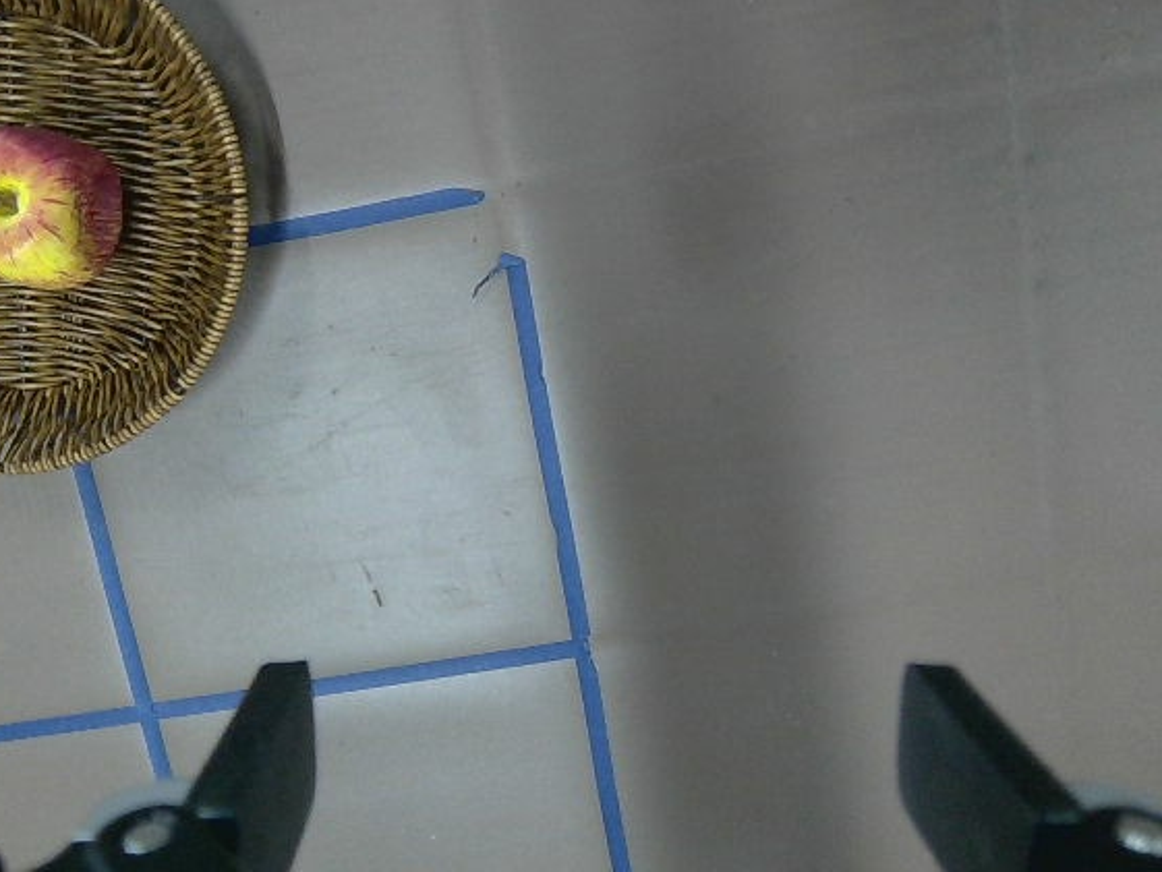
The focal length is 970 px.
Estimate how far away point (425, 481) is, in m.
0.487
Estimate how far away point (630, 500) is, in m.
0.484
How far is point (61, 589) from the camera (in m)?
0.507
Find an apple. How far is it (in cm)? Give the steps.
Position in the image: (30, 193)
Endpoints: (30, 127), (30, 284)
Apparent size = 284 - 127 = 157 px
Actual size ≈ 6.6 cm
Depth = focal length * actual size / apparent size = 970 * 6.6 / 157 = 40.8 cm
